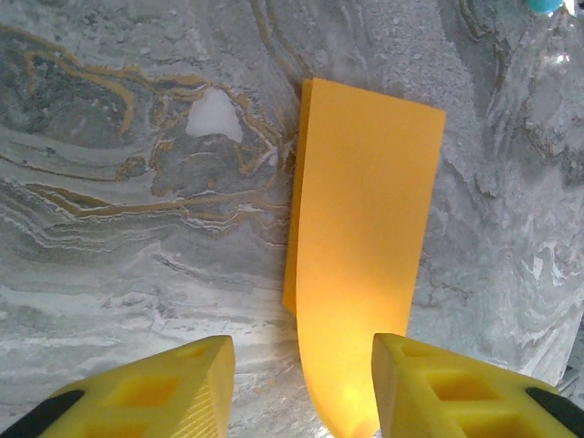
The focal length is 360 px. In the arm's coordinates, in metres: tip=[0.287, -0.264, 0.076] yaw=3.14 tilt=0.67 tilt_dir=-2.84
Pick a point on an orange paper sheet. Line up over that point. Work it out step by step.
Orange paper sheet: at (368, 155)
Spot straight below the gripper: (206, 276)
Offset right in the picture ≈ 0.081 m
Offset up in the picture ≈ 0.043 m
Picture right, in the arm's axes = (cos(yaw), sin(yaw)) = (cos(3.14), sin(3.14)) = (-1.000, 0.002)
Picture up, in the arm's axes = (-sin(yaw), cos(yaw)) = (-0.002, -1.000)
Move = offset right * picture right + offset up * picture up = 0.081 * (-1.000, 0.002) + 0.043 * (-0.002, -1.000) = (-0.081, -0.043) m
Goal = tip + move = (0.287, -0.264) + (-0.081, -0.043) = (0.206, -0.307) m
Distance to move = sqrt((-0.081)^2 + (-0.043)^2) = 0.092 m
Lined up before the move (within 0.02 m)? 0.092 >= 0.02, so no
